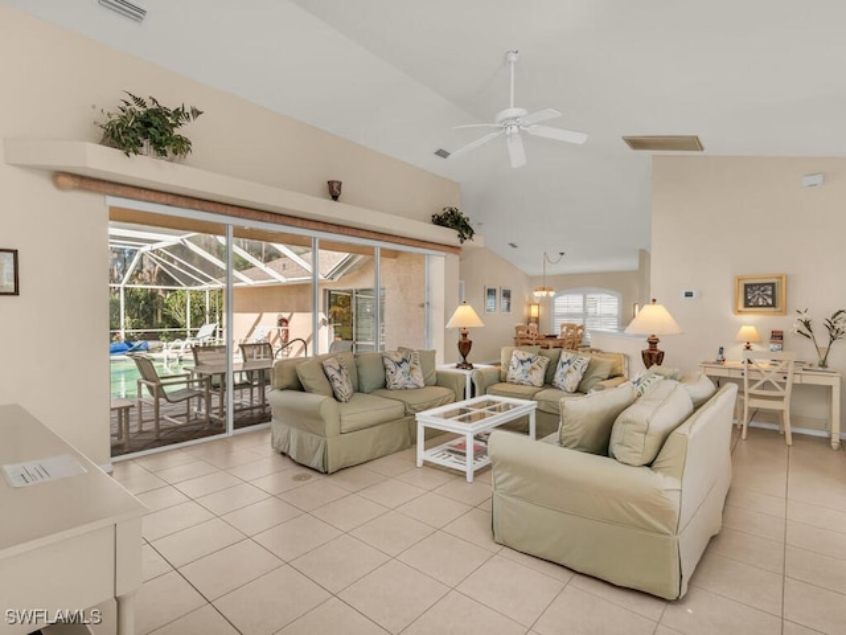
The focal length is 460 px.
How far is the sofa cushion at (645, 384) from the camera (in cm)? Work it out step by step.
Edges: (637, 394), (663, 375)
Actual span ≈ 23.0 cm
Span in the image = √((663 - 637)² + (394 - 375)²) = 32 px
Depth = focal length · actual span / span in the image = 460 · 23.0 / 32 = 330.6 cm
